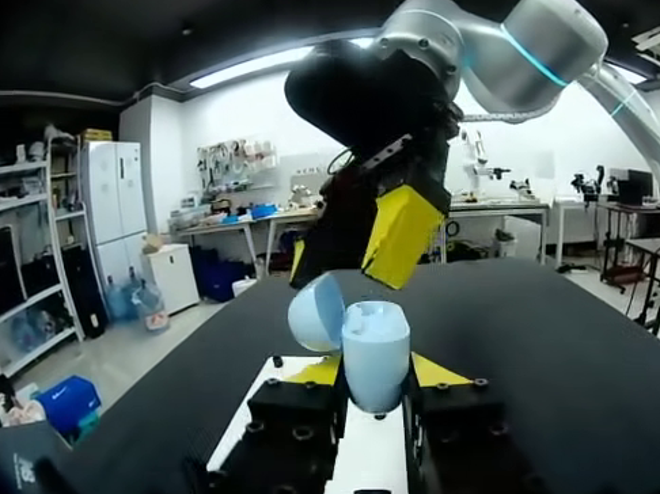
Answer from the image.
Checking: how far is the spot at column 156, row 387 from my camera right now?
29 centimeters.

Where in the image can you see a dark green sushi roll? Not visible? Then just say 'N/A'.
N/A

Ranking the spot at column 588, row 137 and the spot at column 285, row 406 by distance from the camera, which comes out farther?
The spot at column 588, row 137.

From where this photo was taken, how far away is the earbud case seen at column 374, row 352? Not visible? Then just say 'N/A'.
9 centimeters.

